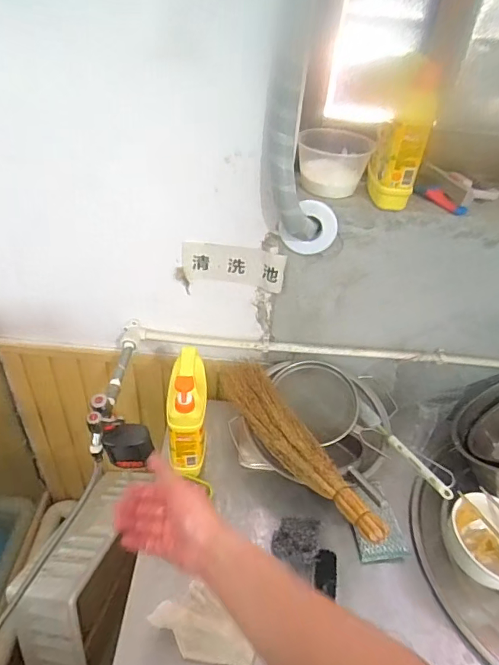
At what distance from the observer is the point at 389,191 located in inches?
30.00

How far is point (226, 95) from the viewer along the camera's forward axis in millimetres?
718

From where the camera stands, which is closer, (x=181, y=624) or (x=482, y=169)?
(x=181, y=624)

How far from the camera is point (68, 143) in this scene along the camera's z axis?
79.4 centimetres

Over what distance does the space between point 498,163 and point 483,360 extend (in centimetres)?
39.9

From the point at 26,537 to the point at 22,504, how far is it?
93 mm

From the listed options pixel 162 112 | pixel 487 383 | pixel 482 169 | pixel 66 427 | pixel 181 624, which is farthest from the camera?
pixel 66 427

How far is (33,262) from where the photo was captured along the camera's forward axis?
921 mm

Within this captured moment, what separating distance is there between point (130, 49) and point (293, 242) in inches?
15.69

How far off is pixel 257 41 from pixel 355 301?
0.492 metres

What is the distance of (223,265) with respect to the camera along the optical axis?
2.938 ft

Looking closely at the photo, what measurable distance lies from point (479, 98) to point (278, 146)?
38.4 centimetres

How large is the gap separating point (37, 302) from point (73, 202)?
245 millimetres

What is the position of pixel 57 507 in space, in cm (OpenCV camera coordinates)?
(-57.0, 51.9, 137.7)

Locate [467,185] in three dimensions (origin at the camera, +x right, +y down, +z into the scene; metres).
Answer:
(0.368, -0.248, 0.784)

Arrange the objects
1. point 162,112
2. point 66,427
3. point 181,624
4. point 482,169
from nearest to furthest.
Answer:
point 181,624 < point 162,112 < point 482,169 < point 66,427

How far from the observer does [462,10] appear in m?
0.705

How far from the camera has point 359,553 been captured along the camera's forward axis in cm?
78.9

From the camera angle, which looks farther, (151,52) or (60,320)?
(60,320)

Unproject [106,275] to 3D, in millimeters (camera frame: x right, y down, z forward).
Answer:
(-293, -116, 949)

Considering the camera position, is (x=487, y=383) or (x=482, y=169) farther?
(x=487, y=383)

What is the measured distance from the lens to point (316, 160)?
2.634 ft

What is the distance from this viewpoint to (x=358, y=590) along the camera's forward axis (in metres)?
0.764
